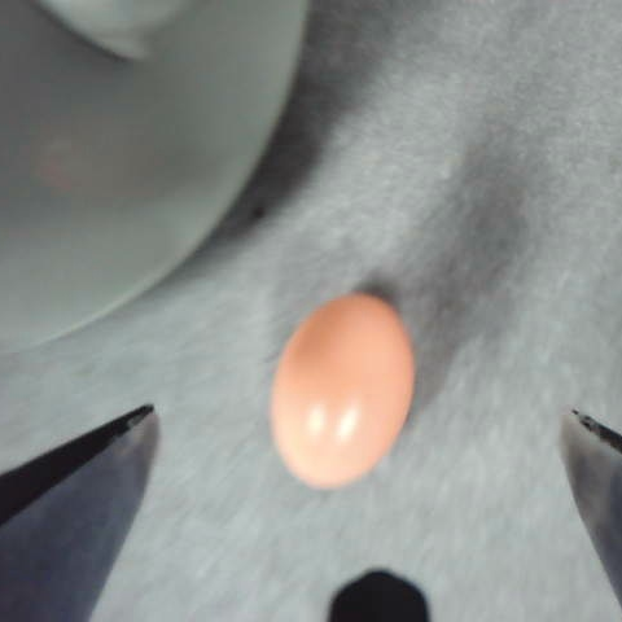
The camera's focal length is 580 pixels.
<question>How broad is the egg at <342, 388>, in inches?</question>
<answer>1.7 in.</answer>
